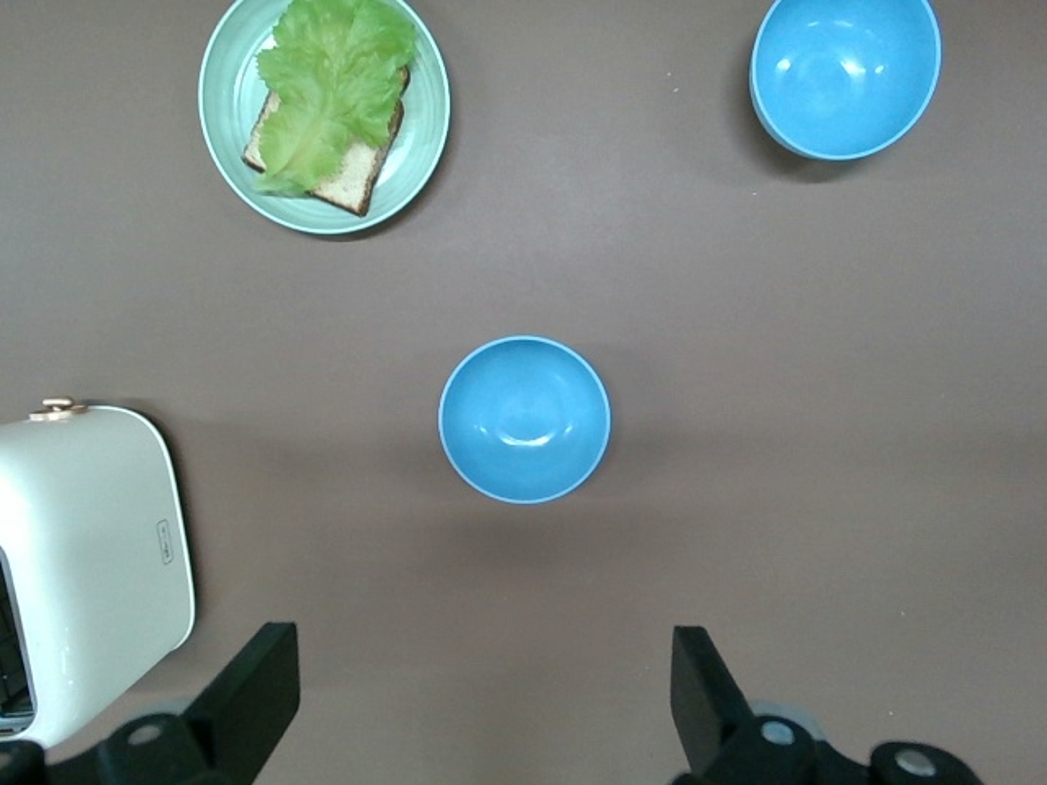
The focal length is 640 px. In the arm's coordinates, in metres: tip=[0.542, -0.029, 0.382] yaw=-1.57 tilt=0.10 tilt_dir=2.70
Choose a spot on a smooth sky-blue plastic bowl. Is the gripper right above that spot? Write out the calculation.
Smooth sky-blue plastic bowl: at (525, 408)
Spot straight below the gripper: (535, 394)
Gap right in the image ~ -0.009 m
Gap up in the image ~ -0.012 m
Image right, in the arm's axes = (cos(yaw), sin(yaw)) = (cos(-1.57), sin(-1.57)) = (0.001, -1.000)
Image up, in the arm's axes = (-sin(yaw), cos(yaw)) = (1.000, 0.001)
Move = gap right * image right + gap up * image up = -0.009 * (0.001, -1.000) + (-0.012) * (1.000, 0.001) = (-0.012, 0.009) m
Goal = tip + move = (0.542, -0.029) + (-0.012, 0.009) = (0.530, -0.020) m
Length of the move = sqrt((-0.012)**2 + 0.009**2) = 0.015 m
Lined up (within 0.02 m)? 0.015 < 0.02, so yes
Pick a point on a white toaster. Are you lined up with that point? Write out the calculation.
White toaster: at (95, 604)
Spot straight below the gripper: (535, 394)
Gap right in the image ~ -0.317 m
Gap up in the image ~ -0.131 m
Image right, in the arm's axes = (cos(yaw), sin(yaw)) = (cos(-1.57), sin(-1.57)) = (0.001, -1.000)
Image up, in the arm's axes = (-sin(yaw), cos(yaw)) = (1.000, 0.001)
Move = gap right * image right + gap up * image up = -0.317 * (0.001, -1.000) + (-0.131) * (1.000, 0.001) = (-0.131, 0.317) m
Goal = tip + move = (0.542, -0.029) + (-0.131, 0.317) = (0.411, 0.288) m
Length of the move = sqrt((-0.131)**2 + 0.317**2) = 0.343 m
Lined up (within 0.02 m)? 0.343 >= 0.02, so no
